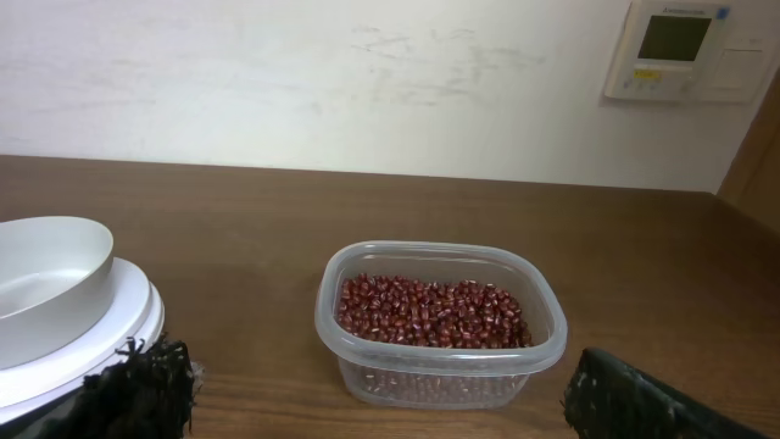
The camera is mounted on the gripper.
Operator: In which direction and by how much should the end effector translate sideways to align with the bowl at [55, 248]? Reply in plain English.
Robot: About 256 mm to the left.
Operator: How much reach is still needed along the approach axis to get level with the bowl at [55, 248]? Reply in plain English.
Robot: Still 191 mm.
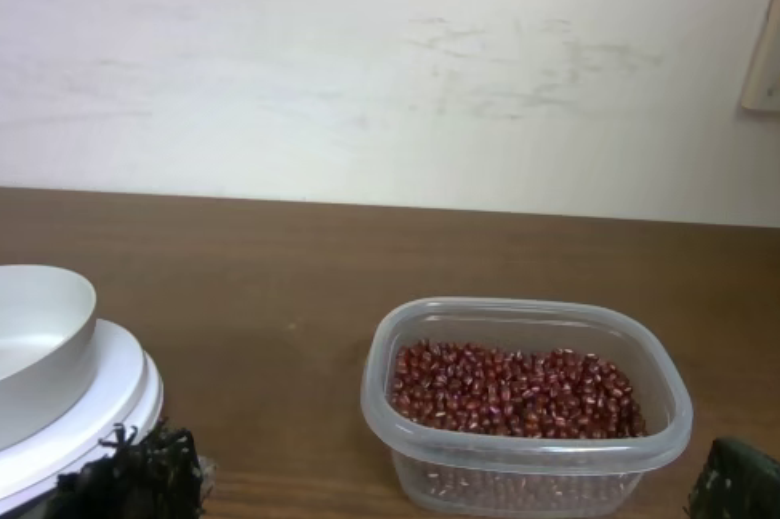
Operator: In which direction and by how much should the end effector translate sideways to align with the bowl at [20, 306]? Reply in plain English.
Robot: About 256 mm to the left.
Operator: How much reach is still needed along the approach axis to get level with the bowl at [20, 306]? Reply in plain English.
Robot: Still 191 mm.
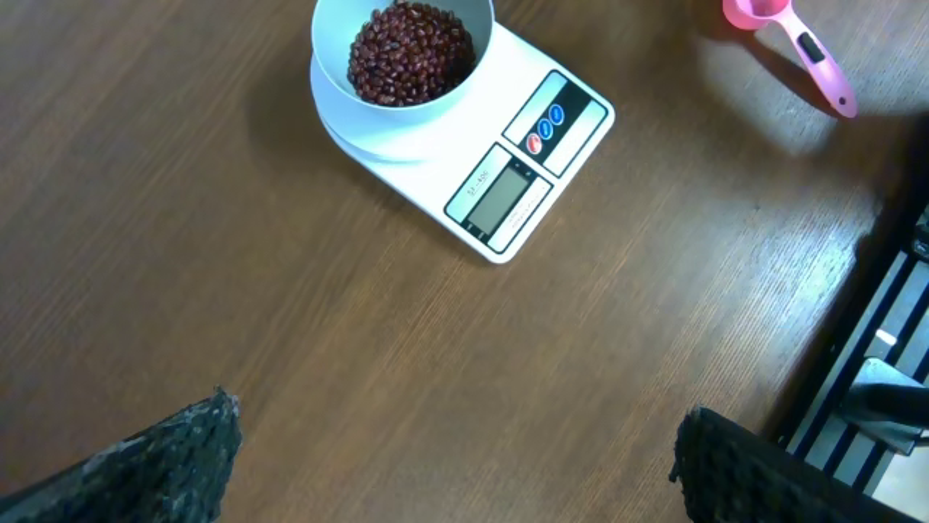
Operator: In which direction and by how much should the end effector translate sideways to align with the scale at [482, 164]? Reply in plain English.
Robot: About 13 mm to the right.
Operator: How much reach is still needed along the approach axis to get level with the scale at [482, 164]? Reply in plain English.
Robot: Still 279 mm.
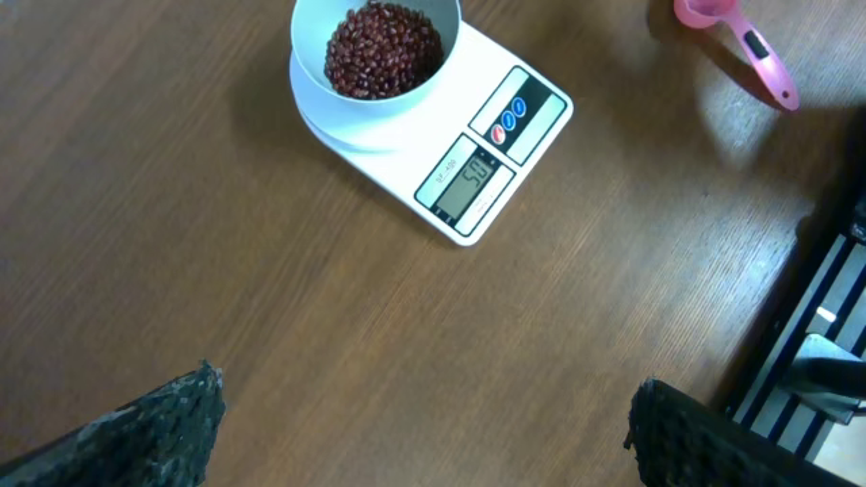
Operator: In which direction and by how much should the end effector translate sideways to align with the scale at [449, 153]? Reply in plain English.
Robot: About 13 mm to the right.
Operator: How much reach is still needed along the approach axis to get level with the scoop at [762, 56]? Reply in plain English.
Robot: Still 316 mm.
